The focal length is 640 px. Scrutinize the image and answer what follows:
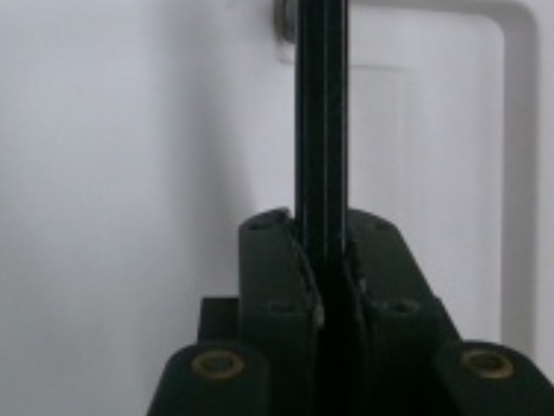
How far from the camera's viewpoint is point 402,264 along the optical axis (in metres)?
0.091

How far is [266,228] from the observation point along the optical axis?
0.106 metres

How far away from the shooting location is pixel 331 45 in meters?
0.094

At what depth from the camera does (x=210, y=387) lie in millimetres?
68

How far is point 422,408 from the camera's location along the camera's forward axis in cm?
7.8

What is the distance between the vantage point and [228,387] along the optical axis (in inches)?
2.68

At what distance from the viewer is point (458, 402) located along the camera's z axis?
0.066 m

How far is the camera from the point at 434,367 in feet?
0.239
